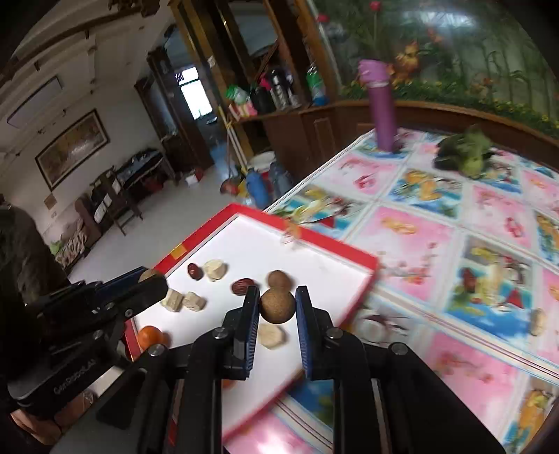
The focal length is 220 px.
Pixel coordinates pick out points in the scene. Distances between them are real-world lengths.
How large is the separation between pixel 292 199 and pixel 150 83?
15.618ft

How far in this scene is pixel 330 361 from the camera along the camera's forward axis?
2.66 inches

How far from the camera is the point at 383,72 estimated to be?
0.31 metres

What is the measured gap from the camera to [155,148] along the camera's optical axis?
12.980ft

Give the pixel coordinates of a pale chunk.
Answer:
(538, 322)

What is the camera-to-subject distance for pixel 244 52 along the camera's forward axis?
59.99 inches

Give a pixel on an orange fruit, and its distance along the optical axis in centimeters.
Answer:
[150,336], 19.3 centimeters

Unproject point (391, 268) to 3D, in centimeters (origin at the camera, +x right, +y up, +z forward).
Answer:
(13.0, -3.6, 21.8)

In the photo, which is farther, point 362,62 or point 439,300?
point 362,62

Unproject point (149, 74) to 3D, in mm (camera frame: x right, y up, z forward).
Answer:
(-2574, 3251, 2828)

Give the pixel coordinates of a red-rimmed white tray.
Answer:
[363, 260]

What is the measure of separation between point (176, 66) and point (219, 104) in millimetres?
3563

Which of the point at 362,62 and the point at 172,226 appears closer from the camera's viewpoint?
the point at 362,62

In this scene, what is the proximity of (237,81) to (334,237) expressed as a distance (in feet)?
6.76

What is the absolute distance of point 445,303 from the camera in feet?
0.53

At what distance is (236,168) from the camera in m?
2.29

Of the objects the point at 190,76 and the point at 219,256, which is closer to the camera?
the point at 219,256

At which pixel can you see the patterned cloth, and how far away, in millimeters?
(454, 244), 202 millimeters

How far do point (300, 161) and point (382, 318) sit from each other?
1555mm

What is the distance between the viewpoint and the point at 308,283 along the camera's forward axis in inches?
9.03

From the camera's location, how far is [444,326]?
0.474ft

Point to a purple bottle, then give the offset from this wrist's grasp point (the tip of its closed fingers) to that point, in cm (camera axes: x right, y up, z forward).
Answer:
(381,105), offset (22.6, 32.1, 23.5)
